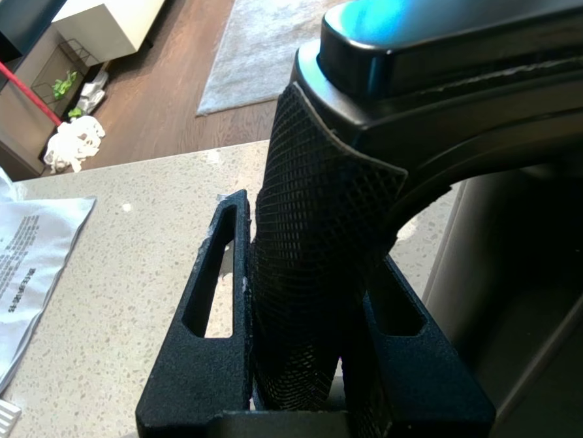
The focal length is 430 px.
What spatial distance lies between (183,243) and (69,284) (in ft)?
0.402

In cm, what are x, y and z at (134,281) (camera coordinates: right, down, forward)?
(-13.6, 5.4, 34.8)

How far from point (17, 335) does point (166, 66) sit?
7.542 feet

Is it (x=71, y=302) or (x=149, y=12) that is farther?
(x=149, y=12)

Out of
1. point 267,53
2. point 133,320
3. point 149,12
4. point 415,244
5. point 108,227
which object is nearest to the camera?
point 415,244

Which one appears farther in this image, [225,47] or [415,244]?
[225,47]

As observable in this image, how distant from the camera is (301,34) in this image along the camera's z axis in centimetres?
206.4

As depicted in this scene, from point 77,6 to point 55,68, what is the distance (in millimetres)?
367

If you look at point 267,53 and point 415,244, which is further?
point 267,53

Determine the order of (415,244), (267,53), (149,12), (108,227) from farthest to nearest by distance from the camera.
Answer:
1. (149,12)
2. (267,53)
3. (108,227)
4. (415,244)

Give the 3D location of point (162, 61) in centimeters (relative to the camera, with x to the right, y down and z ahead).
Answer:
(-77.1, -94.3, 242.7)

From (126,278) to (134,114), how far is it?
2073 mm

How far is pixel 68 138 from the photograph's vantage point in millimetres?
2144

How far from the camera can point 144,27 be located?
2.446 meters

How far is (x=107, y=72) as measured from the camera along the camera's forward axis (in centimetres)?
259.8

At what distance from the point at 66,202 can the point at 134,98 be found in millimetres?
2071

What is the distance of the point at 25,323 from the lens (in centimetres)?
35.7

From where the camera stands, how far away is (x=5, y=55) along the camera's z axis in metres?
2.008

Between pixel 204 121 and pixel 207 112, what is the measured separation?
0.058m

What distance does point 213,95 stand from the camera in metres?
2.042

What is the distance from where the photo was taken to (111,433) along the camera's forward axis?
0.910 ft

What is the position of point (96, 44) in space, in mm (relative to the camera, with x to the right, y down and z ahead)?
(-1149, -1026, 2347)

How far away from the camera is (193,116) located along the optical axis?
199.6cm
